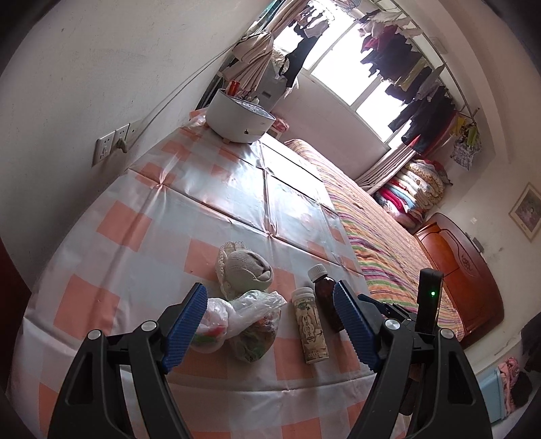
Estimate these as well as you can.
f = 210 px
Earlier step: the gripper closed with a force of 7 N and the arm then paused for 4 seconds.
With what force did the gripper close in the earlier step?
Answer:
The gripper closed with a force of 7 N.
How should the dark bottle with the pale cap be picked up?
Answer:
Grip its body gently and keep it steady
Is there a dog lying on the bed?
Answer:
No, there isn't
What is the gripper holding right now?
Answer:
Nothing
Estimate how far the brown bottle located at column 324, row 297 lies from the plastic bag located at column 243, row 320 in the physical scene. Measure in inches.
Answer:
~6.9 inches.
